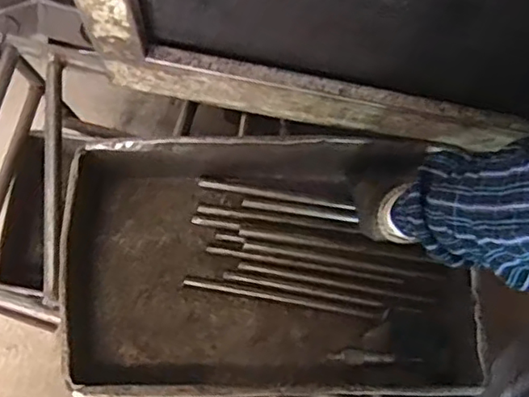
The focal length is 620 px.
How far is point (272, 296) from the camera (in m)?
0.76
